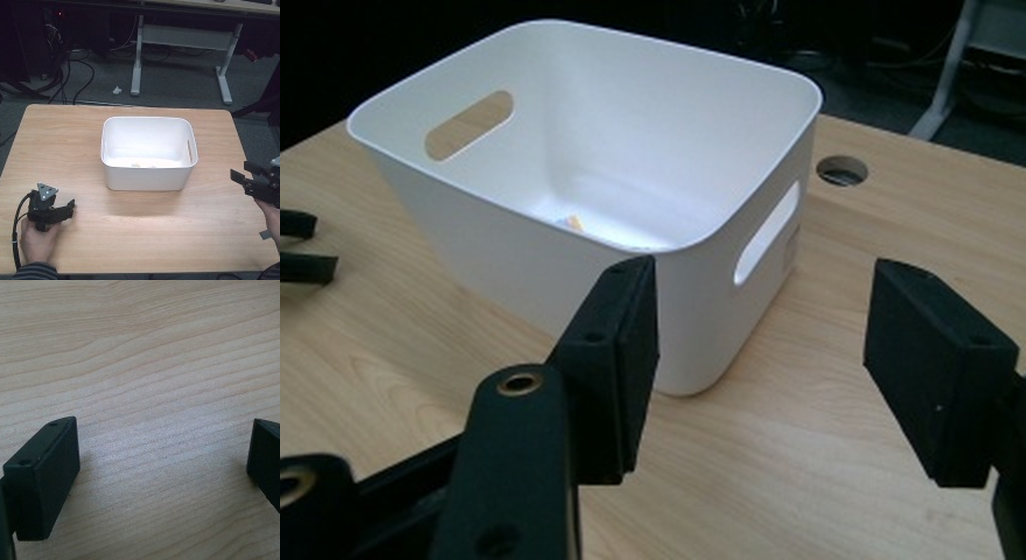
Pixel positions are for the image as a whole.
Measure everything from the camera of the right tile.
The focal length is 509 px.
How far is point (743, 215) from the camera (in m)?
0.242
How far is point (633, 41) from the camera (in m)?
0.368
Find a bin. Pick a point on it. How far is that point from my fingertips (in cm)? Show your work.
Where the fingertips would meet: pixel (762, 308), depth ≈ 11.2 cm
Bin: pixel (530, 255), depth ≈ 27.4 cm
Ahead = object depth - fingertip depth = 27.4 - 11.2 = 16.2 cm
Right of the fingertips ≈ -11.2 cm
Down from the fingertips ≈ -2.0 cm
Straight-line distance = √(ahead² + right² + down²) = √(16.2² + (-11.2)² + (-2.0)²) = 19.8 cm
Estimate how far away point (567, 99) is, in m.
0.431
